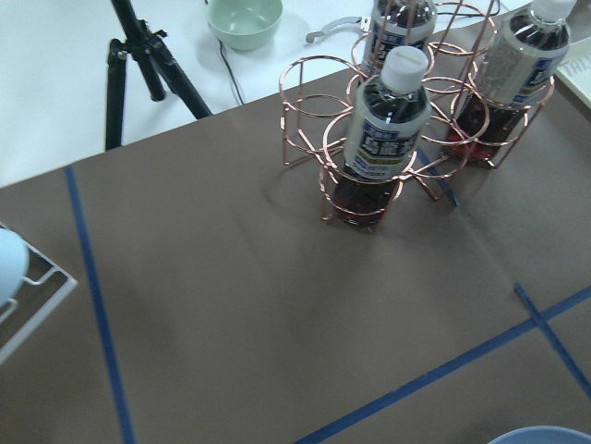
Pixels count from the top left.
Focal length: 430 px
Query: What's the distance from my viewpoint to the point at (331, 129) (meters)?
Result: About 0.540 meters from the camera.
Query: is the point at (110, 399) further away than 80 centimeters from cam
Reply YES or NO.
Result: NO
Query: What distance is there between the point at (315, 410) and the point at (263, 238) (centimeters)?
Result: They're about 18.1 centimeters apart.
